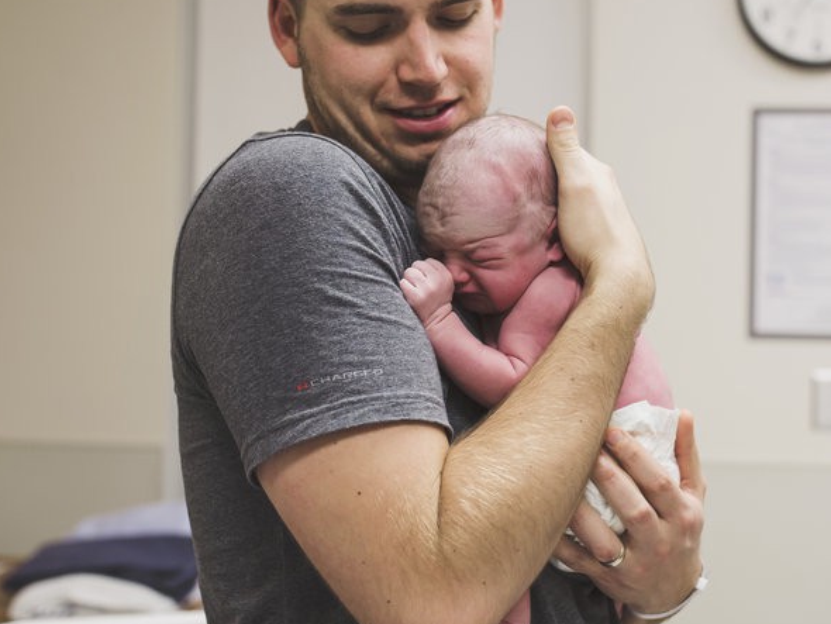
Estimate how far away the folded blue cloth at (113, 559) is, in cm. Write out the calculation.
Opposite edges: (10, 572), (197, 582)
True size ~ 36.1 cm
Size in the image = sqrt((197 - 10)**2 + (582 - 572)**2) = 187 px
Focal length ~ 1230 px
Depth = focal length * true size / size in the image = 1230 * 36.1 / 187 = 237.4 cm
